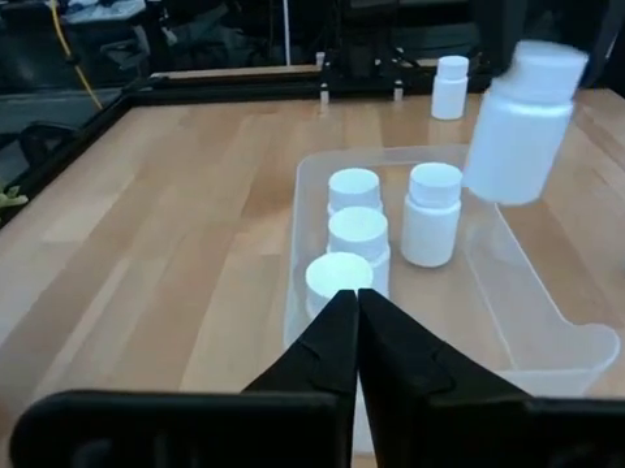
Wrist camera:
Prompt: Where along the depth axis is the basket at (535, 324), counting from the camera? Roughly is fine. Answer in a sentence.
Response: The basket at (535, 324) lies at roughly 28 cm from the camera.

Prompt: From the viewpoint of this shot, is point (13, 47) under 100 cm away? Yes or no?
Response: no

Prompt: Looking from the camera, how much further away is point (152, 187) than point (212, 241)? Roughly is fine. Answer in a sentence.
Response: Along the viewing axis, point (152, 187) lies beyond point (212, 241) by 8 cm.

